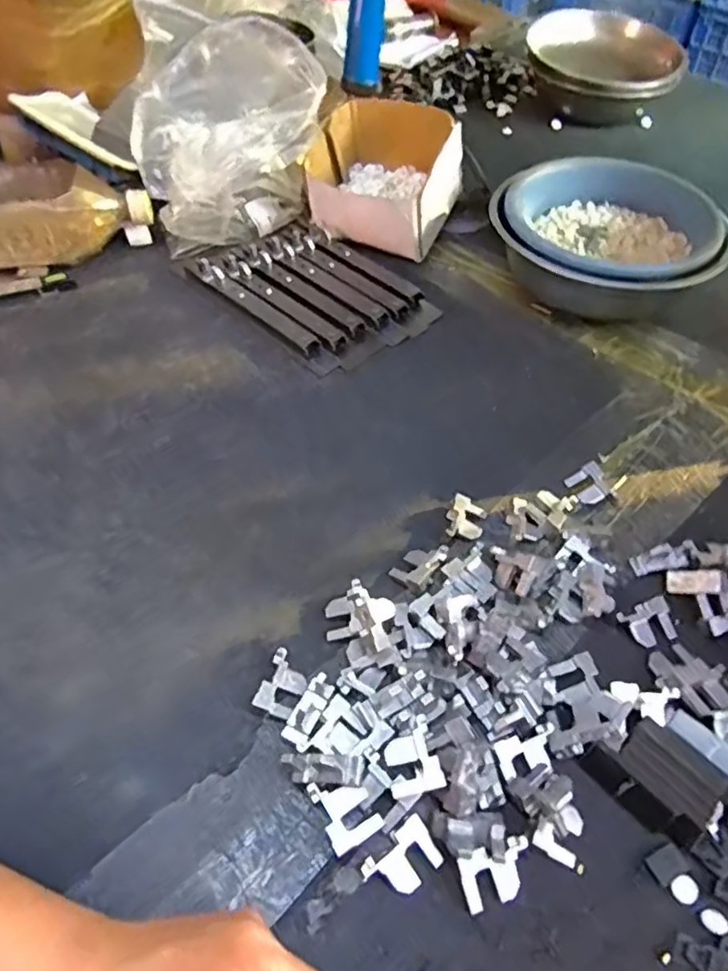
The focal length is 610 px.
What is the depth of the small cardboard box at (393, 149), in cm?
63.8
